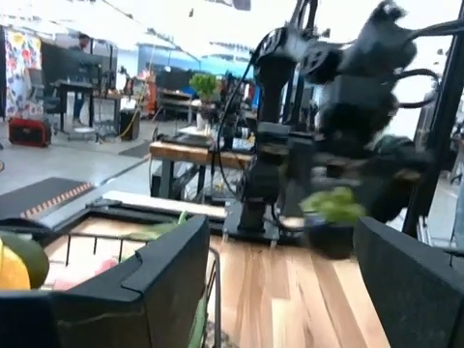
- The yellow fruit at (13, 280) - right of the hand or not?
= No
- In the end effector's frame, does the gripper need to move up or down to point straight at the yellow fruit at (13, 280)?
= down
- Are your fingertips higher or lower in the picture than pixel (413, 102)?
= Lower
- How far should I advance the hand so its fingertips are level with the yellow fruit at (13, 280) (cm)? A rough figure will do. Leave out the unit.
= 11
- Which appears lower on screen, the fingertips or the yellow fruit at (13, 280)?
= The yellow fruit at (13, 280)
